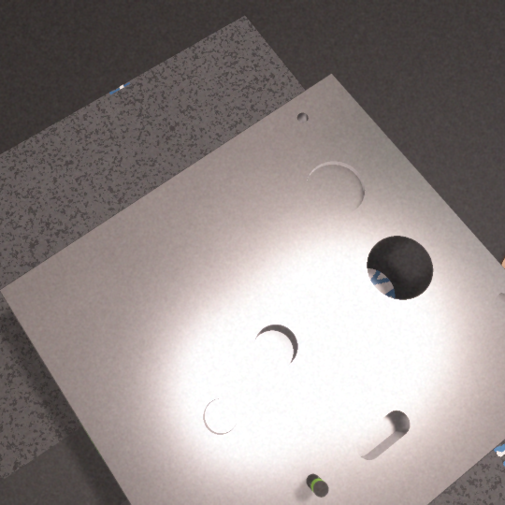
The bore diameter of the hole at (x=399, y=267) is 0.030 metres.
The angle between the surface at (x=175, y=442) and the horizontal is 0°.
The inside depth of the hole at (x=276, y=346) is 0.022 metres.
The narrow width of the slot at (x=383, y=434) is 0.010 metres.
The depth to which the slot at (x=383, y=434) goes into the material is 0.017 metres.
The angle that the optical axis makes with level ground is 74°.
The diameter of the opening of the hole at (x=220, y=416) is 0.014 metres.
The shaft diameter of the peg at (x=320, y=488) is 0.006 metres.
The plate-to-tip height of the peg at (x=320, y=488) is 0.020 metres.
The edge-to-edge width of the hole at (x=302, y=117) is 0.005 metres.
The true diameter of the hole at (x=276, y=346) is 0.019 metres.
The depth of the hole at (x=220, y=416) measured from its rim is 0.016 metres.
